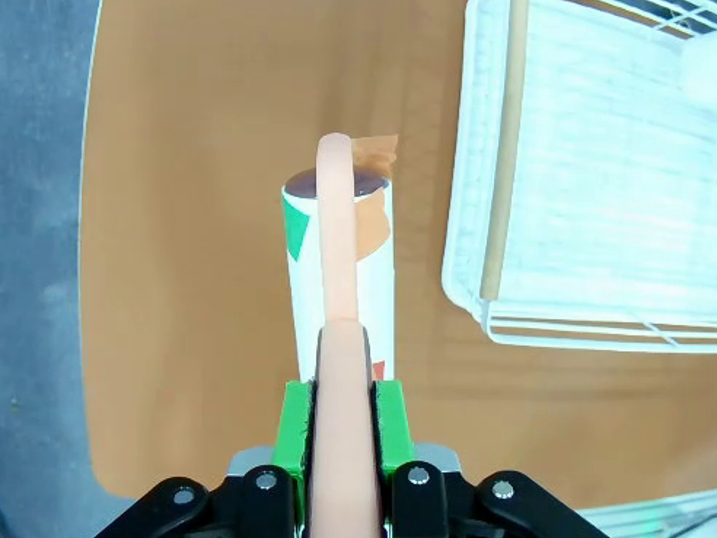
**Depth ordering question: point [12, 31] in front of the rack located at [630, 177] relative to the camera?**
no

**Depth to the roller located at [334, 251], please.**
158 mm

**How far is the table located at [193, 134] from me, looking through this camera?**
452 mm

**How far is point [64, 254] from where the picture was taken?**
1185 mm

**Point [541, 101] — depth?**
475 mm

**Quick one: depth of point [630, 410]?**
564 mm

